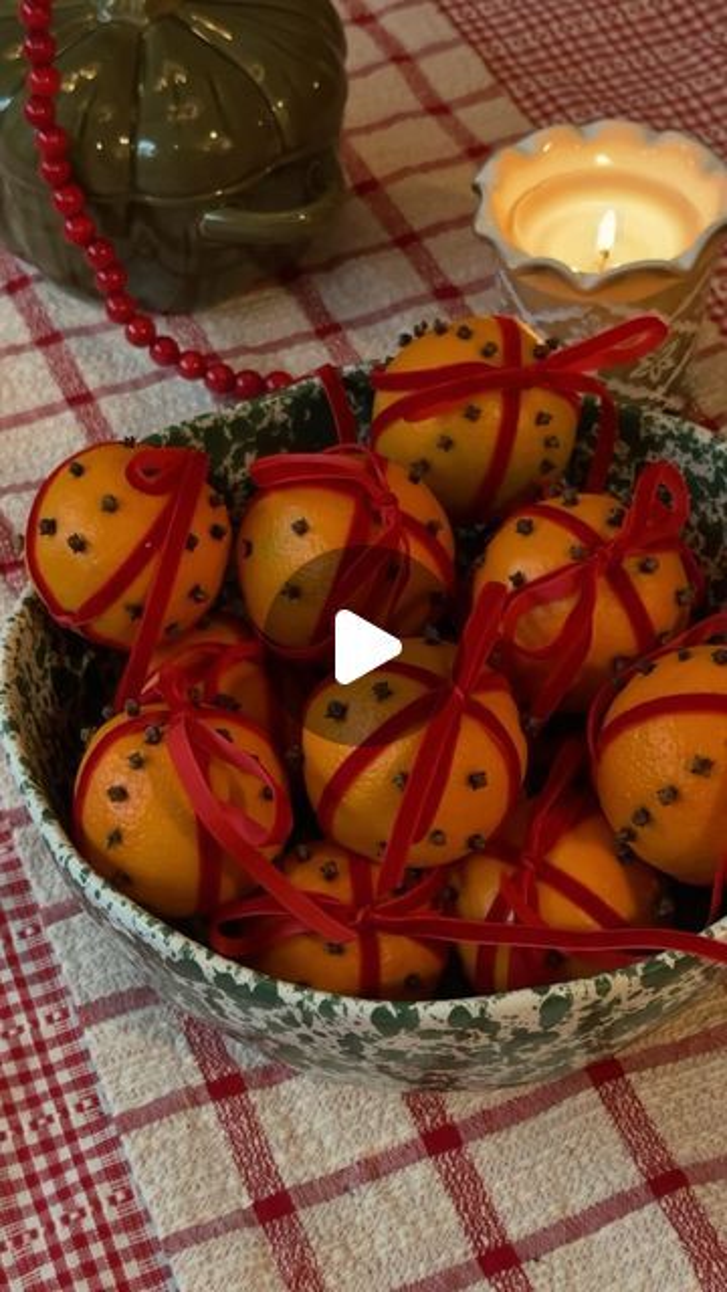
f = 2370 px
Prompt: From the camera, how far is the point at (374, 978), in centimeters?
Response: 71.3 centimeters

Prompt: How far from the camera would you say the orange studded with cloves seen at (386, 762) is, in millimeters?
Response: 705 millimeters

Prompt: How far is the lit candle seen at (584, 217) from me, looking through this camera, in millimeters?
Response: 989 millimeters

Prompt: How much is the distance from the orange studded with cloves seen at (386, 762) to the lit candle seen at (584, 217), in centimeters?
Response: 36.6 centimeters

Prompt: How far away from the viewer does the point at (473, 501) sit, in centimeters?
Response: 81.4 centimeters

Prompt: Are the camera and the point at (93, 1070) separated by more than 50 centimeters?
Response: Yes

